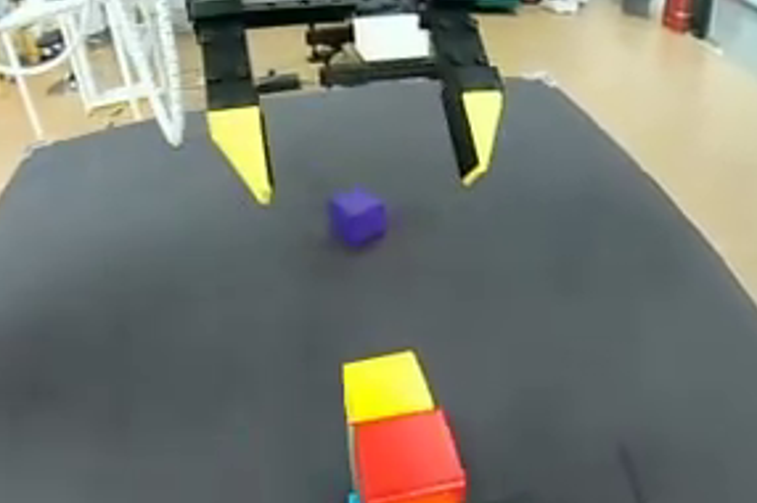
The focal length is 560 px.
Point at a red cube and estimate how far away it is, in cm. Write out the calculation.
Location: (411, 485)
Edges: (356, 481), (460, 462)
Size in the image = sqrt((460 - 356)^2 + (481 - 462)^2) = 106 px
Physical size: about 3.2 cm
Depth = focal length * physical size / size in the image = 560 * 3.2 / 106 = 16.9 cm
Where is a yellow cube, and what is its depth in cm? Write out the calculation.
Location: (387, 382)
Edges: (345, 393), (423, 379)
Size in the image = sqrt((423 - 345)^2 + (393 - 379)^2) = 79 px
Physical size: about 3.2 cm
Depth = focal length * physical size / size in the image = 560 * 3.2 / 79 = 22.7 cm
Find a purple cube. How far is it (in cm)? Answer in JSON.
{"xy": [358, 210], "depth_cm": 40.9}
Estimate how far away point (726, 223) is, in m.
1.579
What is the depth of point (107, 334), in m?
0.384
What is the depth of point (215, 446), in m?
0.313
